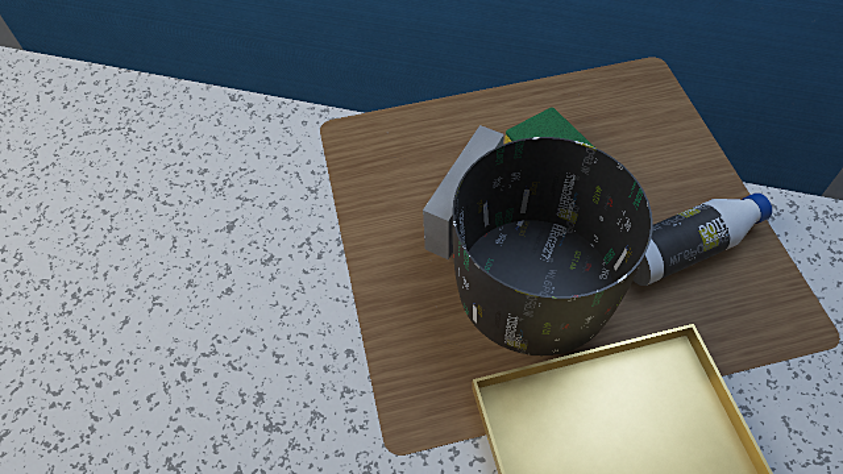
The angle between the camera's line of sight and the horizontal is 56°.
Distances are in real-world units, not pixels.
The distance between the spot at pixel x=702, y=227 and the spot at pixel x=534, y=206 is 166 mm.
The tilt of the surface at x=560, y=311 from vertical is 0°.
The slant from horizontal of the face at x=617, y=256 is 85°.
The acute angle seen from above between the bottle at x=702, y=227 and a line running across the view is 24°.
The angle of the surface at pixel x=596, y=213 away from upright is 4°.
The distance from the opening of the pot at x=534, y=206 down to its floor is 125 mm.
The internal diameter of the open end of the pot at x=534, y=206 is 167 mm.
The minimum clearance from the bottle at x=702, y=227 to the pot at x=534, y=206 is 8 mm.
